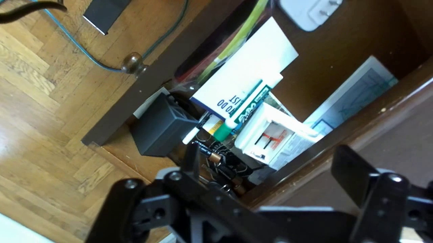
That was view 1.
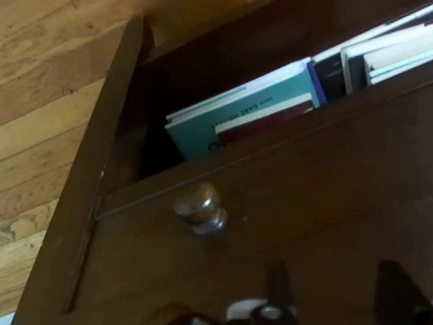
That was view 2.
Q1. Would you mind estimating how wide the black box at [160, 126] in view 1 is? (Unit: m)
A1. 0.082

